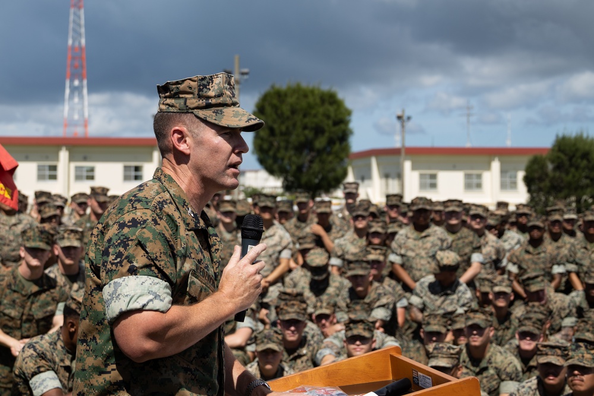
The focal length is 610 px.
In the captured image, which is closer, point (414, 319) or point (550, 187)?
point (414, 319)

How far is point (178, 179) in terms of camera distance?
2.00m

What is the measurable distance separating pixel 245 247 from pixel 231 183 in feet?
0.76

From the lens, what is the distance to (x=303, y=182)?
3219cm

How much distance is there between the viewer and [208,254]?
1991mm

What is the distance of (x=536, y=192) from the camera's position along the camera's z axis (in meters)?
27.9

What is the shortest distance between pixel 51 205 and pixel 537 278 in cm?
657

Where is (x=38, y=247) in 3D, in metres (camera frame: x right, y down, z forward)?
(-2.13, 0.41, 5.02)

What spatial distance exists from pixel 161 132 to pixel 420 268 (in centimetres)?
536

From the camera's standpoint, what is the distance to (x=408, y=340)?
607 cm

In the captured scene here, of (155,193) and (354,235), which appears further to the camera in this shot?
(354,235)

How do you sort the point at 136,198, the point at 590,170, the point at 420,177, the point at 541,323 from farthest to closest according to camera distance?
the point at 420,177 → the point at 590,170 → the point at 541,323 → the point at 136,198

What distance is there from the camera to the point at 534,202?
2778cm

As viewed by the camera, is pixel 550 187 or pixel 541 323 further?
pixel 550 187

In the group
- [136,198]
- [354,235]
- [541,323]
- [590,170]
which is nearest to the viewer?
[136,198]

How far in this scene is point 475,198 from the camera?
33.3 metres

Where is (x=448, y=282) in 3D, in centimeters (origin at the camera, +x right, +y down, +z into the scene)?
(154, 87, 623)

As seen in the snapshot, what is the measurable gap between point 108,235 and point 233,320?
4.08 m

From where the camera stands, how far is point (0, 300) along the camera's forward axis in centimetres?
496

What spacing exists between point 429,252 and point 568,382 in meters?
2.67

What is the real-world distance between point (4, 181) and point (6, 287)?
89 cm

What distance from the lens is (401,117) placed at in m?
28.8

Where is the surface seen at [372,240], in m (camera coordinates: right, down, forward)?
(0.93, 0.53, 7.59)
